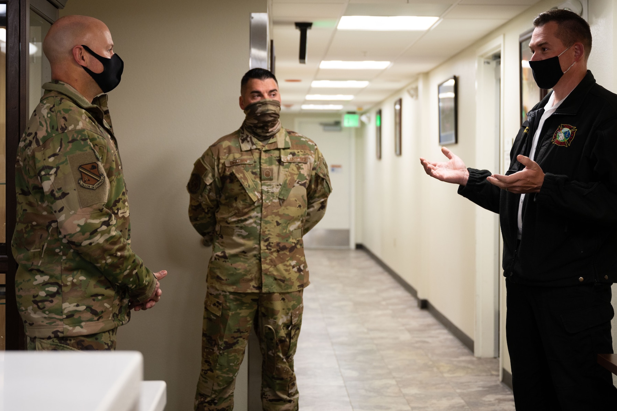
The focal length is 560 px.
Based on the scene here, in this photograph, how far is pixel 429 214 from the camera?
227 inches

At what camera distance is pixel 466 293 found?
15.1 ft

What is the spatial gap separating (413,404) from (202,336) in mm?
1445

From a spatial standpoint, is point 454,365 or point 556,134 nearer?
point 556,134

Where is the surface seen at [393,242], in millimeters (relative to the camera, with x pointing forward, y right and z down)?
(7843, 1202, 517)

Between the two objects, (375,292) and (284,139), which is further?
(375,292)

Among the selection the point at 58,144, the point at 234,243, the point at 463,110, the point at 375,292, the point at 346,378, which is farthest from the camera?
the point at 375,292

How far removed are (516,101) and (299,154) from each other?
176 cm

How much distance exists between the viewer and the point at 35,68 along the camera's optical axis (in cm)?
213

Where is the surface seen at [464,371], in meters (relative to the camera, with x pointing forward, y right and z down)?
(4.00, 1.12, 1.20)

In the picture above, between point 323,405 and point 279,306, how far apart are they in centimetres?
117

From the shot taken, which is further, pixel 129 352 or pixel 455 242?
pixel 455 242

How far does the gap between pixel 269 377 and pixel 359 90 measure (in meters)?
5.49

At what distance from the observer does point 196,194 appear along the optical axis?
2.57 meters

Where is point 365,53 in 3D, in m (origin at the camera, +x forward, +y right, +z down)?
(4.91, 0.50, -1.34)

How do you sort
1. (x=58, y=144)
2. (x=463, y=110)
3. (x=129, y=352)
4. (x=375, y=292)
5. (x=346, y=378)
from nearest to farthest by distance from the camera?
(x=129, y=352), (x=58, y=144), (x=346, y=378), (x=463, y=110), (x=375, y=292)

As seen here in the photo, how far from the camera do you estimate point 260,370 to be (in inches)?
116

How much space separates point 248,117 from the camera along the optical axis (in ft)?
8.32

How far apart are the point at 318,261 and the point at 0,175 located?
7493 mm

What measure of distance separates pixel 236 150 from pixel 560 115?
1.35 meters

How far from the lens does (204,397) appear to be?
2.53 metres

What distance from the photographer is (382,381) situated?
3760 mm

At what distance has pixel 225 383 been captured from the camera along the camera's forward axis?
2.51 meters
